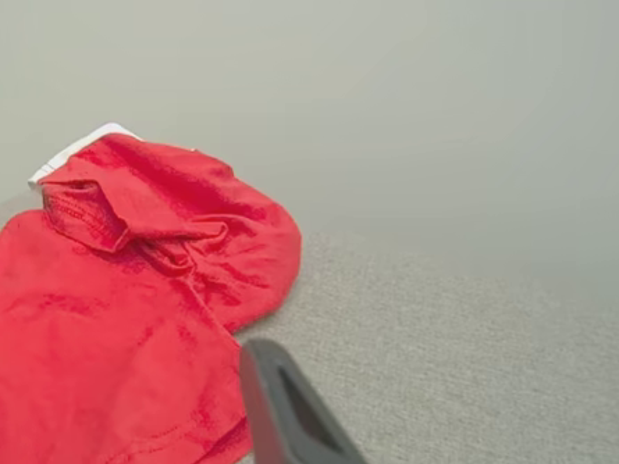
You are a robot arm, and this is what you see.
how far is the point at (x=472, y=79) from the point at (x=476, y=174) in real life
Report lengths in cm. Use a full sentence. The estimated distance from the point at (x=472, y=79) to the point at (x=476, y=174) is 9.8 cm.
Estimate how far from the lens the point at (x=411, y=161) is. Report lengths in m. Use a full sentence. The depth of the point at (x=411, y=161) is 0.810 m.
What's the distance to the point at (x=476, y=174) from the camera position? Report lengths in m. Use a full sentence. The point at (x=476, y=174) lies at roughly 0.802 m from the camera.
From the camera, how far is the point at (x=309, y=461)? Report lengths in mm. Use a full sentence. The distance between the lens and the point at (x=309, y=461) is 79 mm.
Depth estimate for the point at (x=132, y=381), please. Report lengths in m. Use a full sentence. From the lens, the point at (x=132, y=381) is about 0.281 m away.
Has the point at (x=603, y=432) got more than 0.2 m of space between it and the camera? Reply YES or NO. YES
